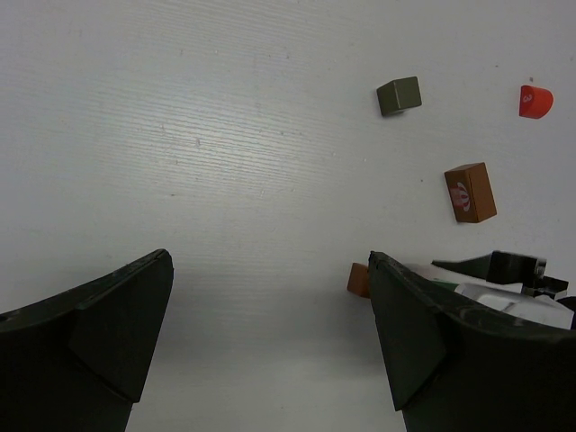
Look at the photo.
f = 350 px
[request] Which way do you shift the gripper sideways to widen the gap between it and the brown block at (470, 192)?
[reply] left
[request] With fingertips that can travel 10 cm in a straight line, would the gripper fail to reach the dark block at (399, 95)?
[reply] yes
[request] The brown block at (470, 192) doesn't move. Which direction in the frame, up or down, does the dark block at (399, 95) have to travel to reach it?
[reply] down
